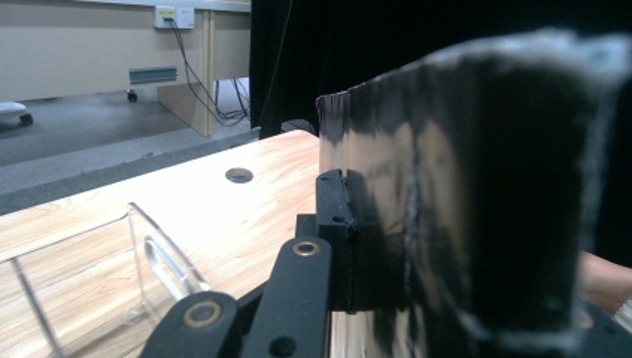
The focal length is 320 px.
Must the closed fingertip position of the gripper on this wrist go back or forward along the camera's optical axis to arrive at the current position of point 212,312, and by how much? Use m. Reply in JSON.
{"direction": "back", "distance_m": 0.056}

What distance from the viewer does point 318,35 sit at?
5.215ft

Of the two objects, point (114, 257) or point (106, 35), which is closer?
point (114, 257)

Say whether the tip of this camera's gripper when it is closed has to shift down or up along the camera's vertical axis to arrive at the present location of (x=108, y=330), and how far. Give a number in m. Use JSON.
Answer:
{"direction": "down", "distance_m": 0.144}

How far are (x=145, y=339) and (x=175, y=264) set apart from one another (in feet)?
0.477

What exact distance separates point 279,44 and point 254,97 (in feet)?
0.962

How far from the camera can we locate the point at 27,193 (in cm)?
123.6

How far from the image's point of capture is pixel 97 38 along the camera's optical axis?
1247mm

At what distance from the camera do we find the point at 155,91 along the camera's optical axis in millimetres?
2143

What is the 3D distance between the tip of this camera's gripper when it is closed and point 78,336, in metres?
0.346

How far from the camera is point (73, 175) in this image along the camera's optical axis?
136.7 cm

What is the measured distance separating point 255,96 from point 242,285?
1359mm

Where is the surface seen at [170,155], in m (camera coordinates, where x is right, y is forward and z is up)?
(-0.729, 1.614, 0.117)

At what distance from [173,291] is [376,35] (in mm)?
1496

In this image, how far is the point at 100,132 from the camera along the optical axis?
1667 mm

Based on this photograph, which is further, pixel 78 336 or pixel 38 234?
pixel 38 234

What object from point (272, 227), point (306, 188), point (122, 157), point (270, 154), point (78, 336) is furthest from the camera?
point (122, 157)

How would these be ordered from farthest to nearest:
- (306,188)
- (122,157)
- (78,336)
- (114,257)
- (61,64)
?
(122,157) > (61,64) > (306,188) > (114,257) > (78,336)

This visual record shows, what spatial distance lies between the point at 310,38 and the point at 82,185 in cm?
120.6

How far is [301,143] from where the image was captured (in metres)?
0.724

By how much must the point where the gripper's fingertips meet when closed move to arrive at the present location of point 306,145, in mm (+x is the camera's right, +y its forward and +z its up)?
(-32, 606, 82)

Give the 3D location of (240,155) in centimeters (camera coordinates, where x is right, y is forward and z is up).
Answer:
(-14.9, 63.6, 4.6)

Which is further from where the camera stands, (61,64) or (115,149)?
(115,149)

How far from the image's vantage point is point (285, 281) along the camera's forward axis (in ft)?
0.210

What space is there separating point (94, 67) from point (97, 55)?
0.161 ft

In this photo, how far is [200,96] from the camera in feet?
5.569

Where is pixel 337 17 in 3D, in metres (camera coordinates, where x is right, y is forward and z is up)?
(0.101, 1.542, 0.775)
